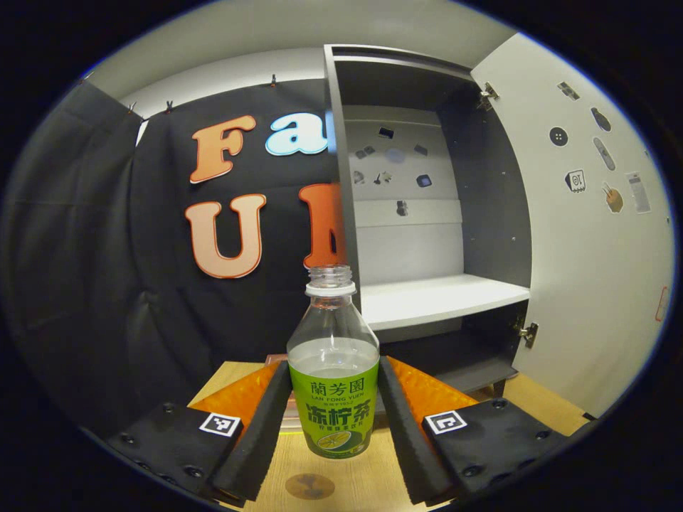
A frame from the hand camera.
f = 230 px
Is the spot at pixel (199, 299) out past 0.52 metres from the camera? (Y/N)
Y.
Which is nearer to the camera, would you say: the spot at pixel (247, 420) or the spot at pixel (247, 114)?
spot at pixel (247, 420)
Checking: how far is the spot at pixel (378, 119) from my camera right now? (Unit: meters)
0.596
distance from camera to the spot at pixel (462, 123)? (Unit: meters)
0.486
the camera and the spot at pixel (173, 190) more than 1.5 metres apart? (Y/N)
N.
Find the distance between the spot at pixel (321, 196) and the camera. (Unit: meters)
0.746
